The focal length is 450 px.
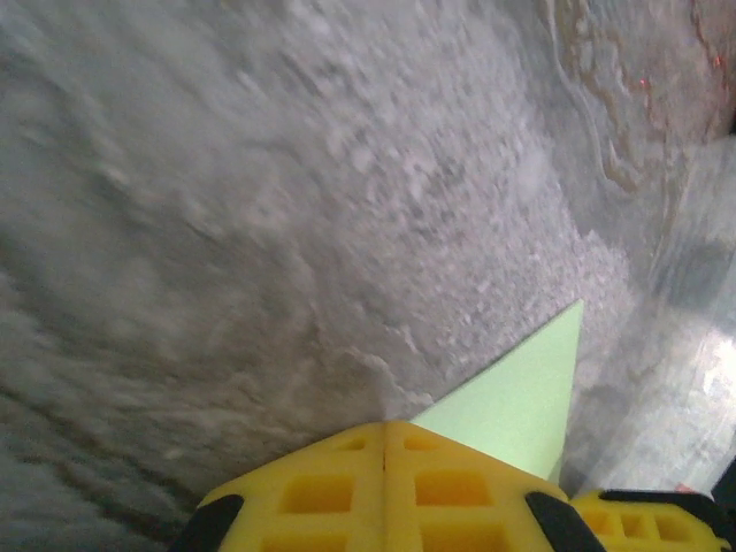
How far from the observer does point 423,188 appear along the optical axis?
0.080 m

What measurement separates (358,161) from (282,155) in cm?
1.3

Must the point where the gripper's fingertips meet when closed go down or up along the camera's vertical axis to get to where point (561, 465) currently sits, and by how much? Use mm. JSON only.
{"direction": "down", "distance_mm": 37}

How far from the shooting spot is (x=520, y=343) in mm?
120

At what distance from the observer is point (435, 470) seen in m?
0.070

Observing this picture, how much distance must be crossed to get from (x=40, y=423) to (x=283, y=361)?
3.2cm

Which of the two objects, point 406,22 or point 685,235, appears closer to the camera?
point 406,22

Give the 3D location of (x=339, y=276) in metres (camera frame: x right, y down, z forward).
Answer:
(-0.006, 0.000, 0.074)

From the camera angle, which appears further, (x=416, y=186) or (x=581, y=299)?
(x=581, y=299)

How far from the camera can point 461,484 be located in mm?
71

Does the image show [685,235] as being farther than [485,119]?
Yes

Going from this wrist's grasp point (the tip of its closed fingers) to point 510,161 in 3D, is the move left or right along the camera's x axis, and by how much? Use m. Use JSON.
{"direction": "right", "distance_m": 0.027}

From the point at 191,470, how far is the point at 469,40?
83mm

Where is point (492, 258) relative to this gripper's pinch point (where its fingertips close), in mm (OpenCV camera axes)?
(25, -39, 8)

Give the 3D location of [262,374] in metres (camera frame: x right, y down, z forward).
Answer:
(-0.017, 0.015, 0.070)

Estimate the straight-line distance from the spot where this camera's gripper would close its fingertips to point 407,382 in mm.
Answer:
14

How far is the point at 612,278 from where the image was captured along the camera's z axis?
14.8 centimetres

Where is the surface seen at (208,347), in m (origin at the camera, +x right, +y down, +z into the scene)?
(-0.023, 0.010, 0.063)

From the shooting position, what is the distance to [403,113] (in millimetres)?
72

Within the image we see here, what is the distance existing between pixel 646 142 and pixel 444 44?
0.092 meters

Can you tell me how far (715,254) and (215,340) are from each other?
24.9 centimetres

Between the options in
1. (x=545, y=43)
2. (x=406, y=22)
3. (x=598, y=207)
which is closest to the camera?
(x=406, y=22)

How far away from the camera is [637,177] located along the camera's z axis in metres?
0.136

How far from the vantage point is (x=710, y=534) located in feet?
0.495

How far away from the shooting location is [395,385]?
9.2 centimetres

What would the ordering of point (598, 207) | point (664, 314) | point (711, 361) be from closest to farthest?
point (598, 207), point (664, 314), point (711, 361)
